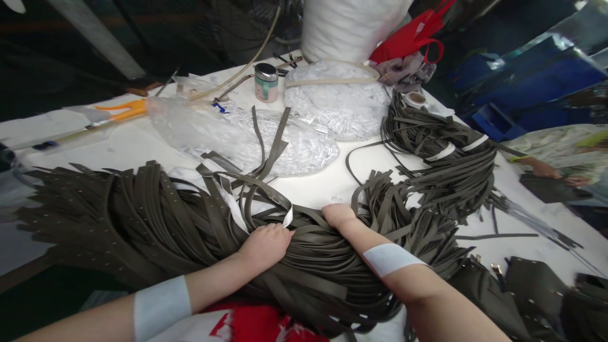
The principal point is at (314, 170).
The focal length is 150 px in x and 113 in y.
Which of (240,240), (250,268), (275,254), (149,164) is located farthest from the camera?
(149,164)

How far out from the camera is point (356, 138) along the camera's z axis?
67.8 centimetres

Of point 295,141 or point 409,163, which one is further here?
point 409,163

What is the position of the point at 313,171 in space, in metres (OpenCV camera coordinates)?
(-0.004, 0.005, 0.560)

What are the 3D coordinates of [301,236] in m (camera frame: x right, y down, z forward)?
(-0.032, 0.207, 0.356)

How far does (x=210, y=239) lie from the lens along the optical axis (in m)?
0.333

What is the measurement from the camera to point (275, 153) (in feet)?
1.595

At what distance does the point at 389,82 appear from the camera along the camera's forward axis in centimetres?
63.6

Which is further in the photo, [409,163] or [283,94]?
[409,163]

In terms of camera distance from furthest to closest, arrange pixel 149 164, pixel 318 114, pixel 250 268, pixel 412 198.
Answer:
pixel 412 198 > pixel 318 114 > pixel 149 164 > pixel 250 268

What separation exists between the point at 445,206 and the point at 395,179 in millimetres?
297

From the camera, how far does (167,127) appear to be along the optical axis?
0.418 meters

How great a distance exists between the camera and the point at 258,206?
1.607ft

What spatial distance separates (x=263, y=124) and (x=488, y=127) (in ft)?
8.257

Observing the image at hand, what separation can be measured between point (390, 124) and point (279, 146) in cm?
56.7

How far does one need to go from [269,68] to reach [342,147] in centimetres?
44.9

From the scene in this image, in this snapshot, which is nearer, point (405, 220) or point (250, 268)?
point (250, 268)

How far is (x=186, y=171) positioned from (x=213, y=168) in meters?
0.069

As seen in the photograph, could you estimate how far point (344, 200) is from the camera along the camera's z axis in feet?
1.927

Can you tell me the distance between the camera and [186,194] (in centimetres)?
39.8

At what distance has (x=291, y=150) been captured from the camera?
20.35 inches

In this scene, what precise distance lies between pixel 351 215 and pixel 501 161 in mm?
1347

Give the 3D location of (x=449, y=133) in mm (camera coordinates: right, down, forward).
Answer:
(595, -217, 656)
